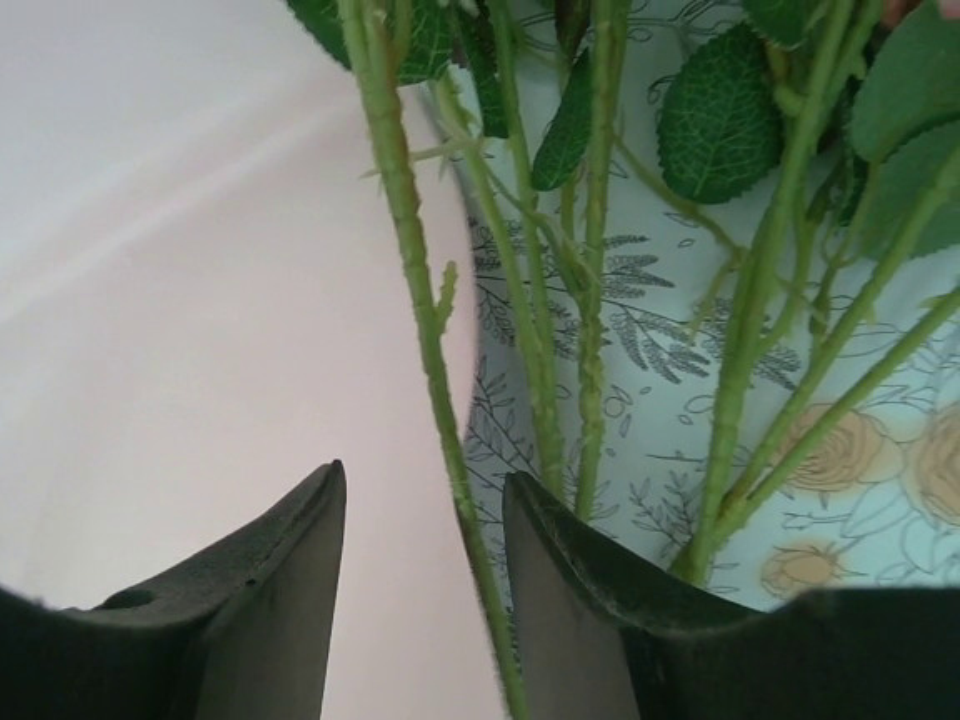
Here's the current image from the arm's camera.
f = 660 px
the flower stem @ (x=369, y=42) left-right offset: 0.4 inches left
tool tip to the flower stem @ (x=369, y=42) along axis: 2.2 inches
